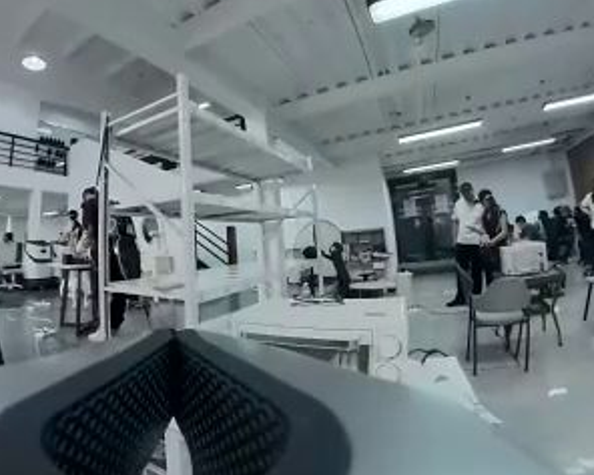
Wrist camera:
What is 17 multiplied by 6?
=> It's 102.
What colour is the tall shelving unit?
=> The tall shelving unit looks white or pale grey.
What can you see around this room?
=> I can see a tall shelving rack, a white boxy appliance, chairs, tables, several people, a railing and ceiling lights.
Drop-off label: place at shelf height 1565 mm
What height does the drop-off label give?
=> The label gives a shelf height of 1565 mm.
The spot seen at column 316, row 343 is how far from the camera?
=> roughly 0.73 metres
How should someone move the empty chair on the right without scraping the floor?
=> Grip it firmly by the backrest and seat, then lift it clear of the floor before moving it.
